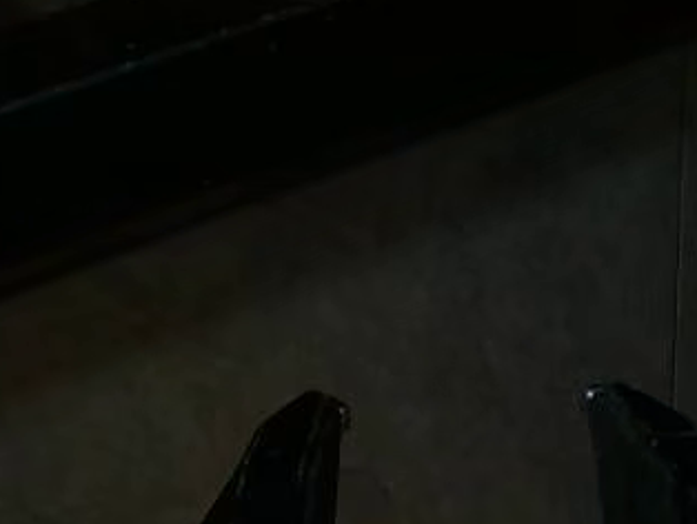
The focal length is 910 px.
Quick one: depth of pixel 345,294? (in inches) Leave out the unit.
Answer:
12.8
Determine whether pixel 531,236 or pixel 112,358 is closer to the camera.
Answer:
pixel 112,358
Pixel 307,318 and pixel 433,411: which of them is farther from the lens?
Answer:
pixel 433,411
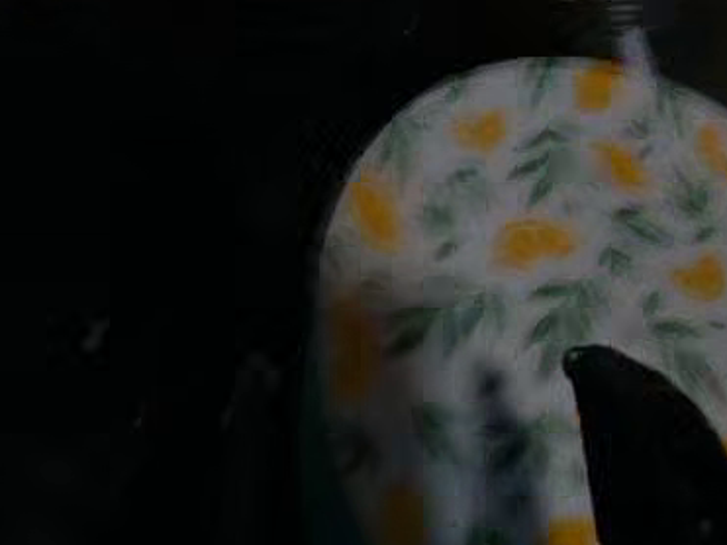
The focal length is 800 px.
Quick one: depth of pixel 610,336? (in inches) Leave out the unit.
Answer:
7.2
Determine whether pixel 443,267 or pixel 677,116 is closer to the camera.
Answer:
pixel 443,267
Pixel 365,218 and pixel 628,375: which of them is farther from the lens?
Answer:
pixel 365,218
